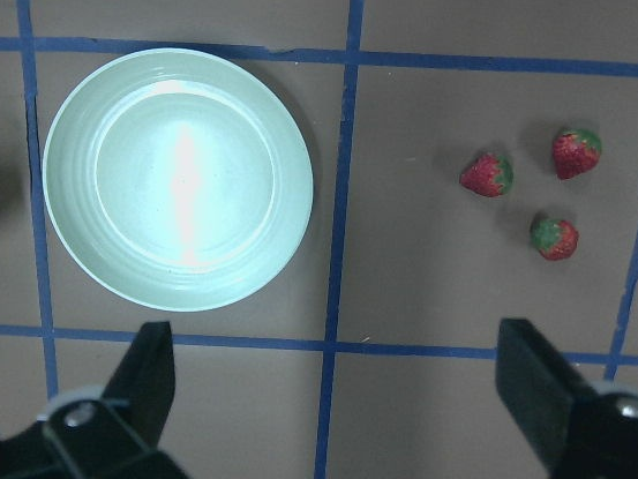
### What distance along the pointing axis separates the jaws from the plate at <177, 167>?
about 257 mm

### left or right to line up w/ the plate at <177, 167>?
left

